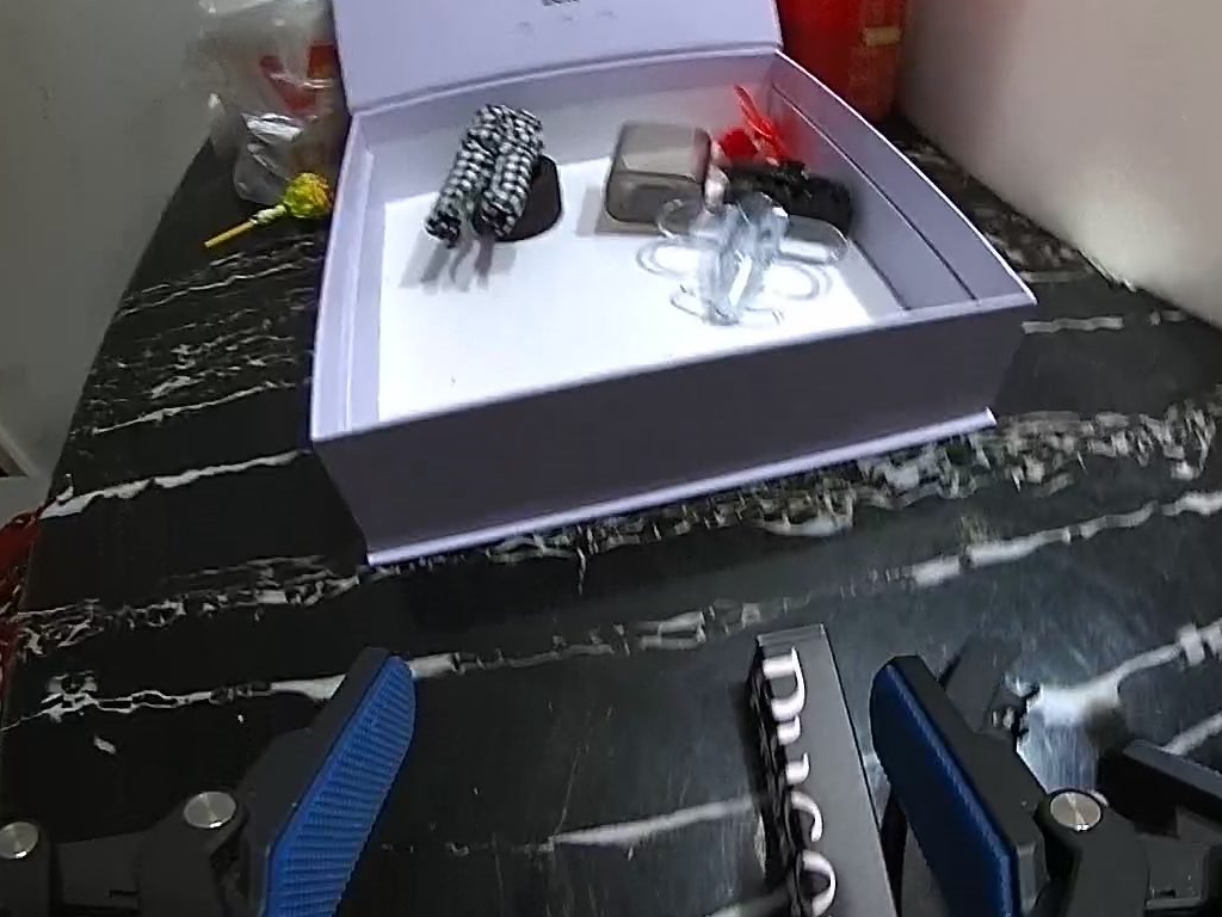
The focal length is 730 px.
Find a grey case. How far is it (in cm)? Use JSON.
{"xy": [655, 180], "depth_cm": 29.8}
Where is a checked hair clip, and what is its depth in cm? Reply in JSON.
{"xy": [491, 180], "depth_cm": 28.8}
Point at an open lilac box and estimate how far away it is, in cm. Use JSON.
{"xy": [639, 328], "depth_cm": 28.4}
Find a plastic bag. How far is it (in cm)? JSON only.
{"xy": [275, 51], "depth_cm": 29.8}
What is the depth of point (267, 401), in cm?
27.5
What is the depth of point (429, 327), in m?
0.29
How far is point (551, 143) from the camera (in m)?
0.36
